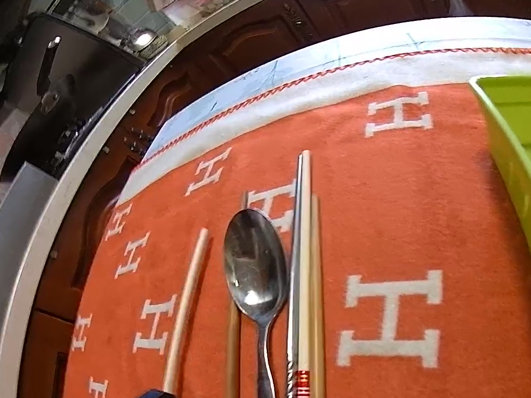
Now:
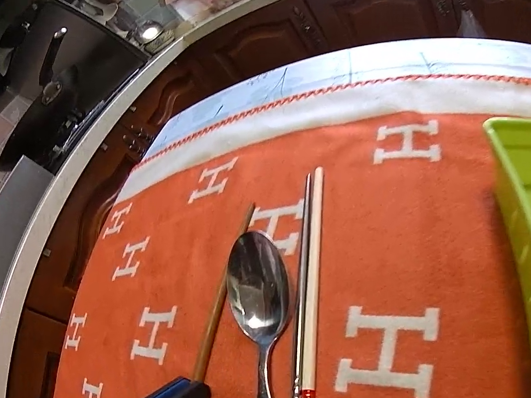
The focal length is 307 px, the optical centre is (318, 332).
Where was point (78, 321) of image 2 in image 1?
[84, 322]
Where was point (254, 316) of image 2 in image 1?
[252, 293]
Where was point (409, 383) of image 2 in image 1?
[415, 351]
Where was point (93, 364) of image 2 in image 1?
[98, 362]
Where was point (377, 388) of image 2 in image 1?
[381, 358]
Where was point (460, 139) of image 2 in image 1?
[451, 107]
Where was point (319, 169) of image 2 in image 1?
[308, 150]
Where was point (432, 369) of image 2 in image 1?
[439, 334]
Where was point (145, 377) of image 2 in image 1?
[146, 368]
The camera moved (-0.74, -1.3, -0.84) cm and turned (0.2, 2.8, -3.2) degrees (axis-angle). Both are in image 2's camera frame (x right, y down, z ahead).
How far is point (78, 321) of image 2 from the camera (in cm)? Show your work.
Match in image 1: (84, 322)
Lens distortion: too large to triangulate
Depth by eye ~ 28.3 cm
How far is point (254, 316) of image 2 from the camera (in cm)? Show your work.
Match in image 1: (252, 293)
Lens distortion: small
Without the rotation = (252, 293) rotated by (-0.2, -2.8, 3.2) degrees = (238, 290)
Disparity in y = 290 - 316 = -26 px
Pixels from centre = 290 - 332 = -42 px
Depth = (focal length * move down - pixels from centre * move ahead) / disparity = (307 * (-1.3) - (-42) * (-0.84)) / (-26) = (-399.1 - 35.28) / (-26) = -434.38 / (-26) = 16.7 cm
